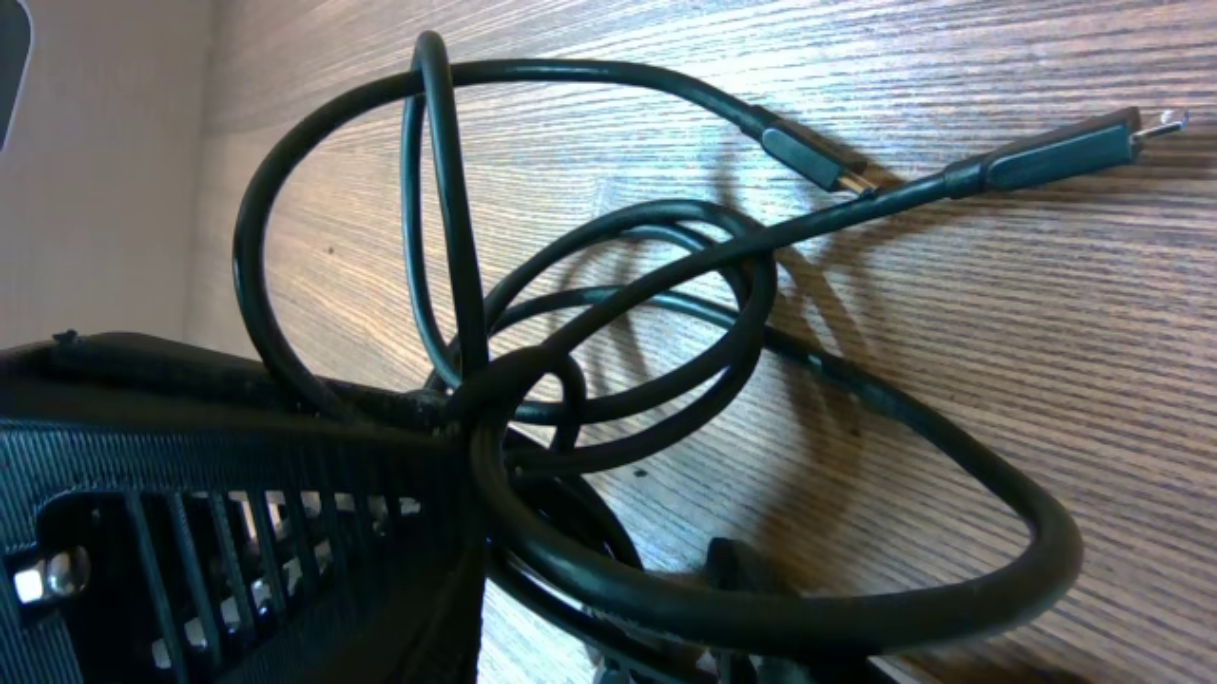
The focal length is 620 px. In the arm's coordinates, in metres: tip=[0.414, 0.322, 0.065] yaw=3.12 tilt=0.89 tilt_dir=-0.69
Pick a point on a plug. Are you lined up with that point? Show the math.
Plug: at (1092, 145)
Spot straight below the gripper: (818, 501)
Gap right in the picture ≈ 0.057 m
Gap up in the picture ≈ 0.069 m
Picture right, in the arm's axes = (cos(yaw), sin(yaw)) = (cos(3.12), sin(3.12)) = (-1.000, 0.022)
Picture up, in the arm's axes = (-sin(yaw), cos(yaw)) = (-0.022, -1.000)
Move = gap right × picture right + gap up × picture up = 0.057 × (-1.000, 0.022) + 0.069 × (-0.022, -1.000) = (-0.059, -0.068) m
Target = tip + move = (0.414, 0.322) + (-0.059, -0.068) = (0.355, 0.254) m
Length of the move = √((-0.059)² + (-0.068)²) = 0.090 m
Lined up (within 0.02 m)? 0.090 ≥ 0.02, so no
